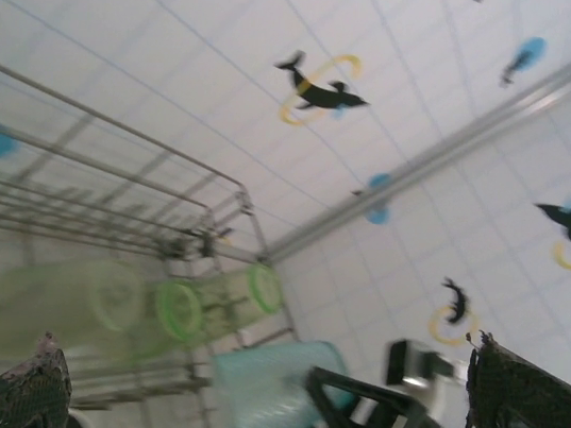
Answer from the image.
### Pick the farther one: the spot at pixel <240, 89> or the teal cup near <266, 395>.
spot at pixel <240, 89>

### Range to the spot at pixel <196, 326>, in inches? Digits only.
16.6

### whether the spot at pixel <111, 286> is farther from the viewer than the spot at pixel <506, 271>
No.

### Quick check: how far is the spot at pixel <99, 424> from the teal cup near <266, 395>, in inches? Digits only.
8.8

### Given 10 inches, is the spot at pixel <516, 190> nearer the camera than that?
No.

